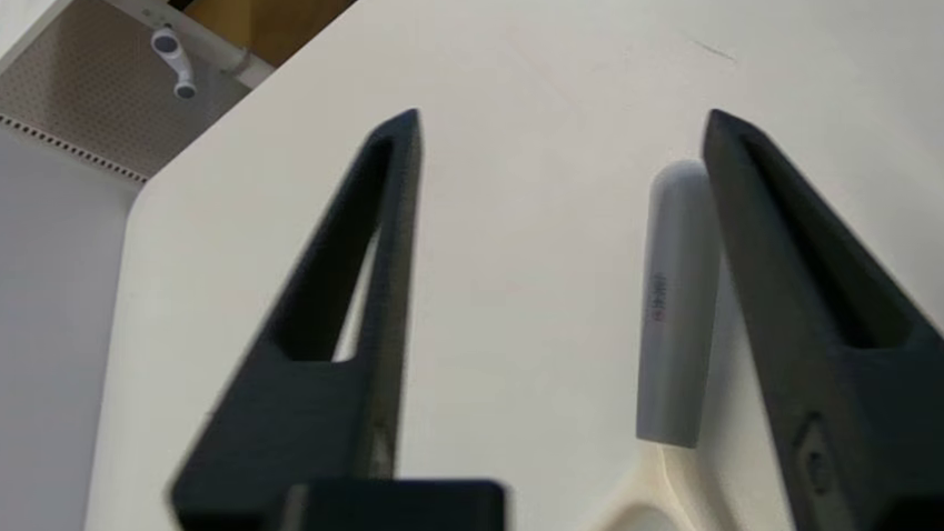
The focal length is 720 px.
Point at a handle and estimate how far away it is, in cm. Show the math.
Pixel: (678, 302)
Opposite edges: (644, 301), (716, 306)
Apparent size = sqrt((716 - 644)^2 + (306 - 301)^2) = 72 px
Actual size ≈ 2.2 cm
Distance = focal length * actual size / apparent size = 720 * 2.2 / 72 = 22.0 cm
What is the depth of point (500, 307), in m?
0.302
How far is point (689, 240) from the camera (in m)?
0.222
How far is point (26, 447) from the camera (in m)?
0.412
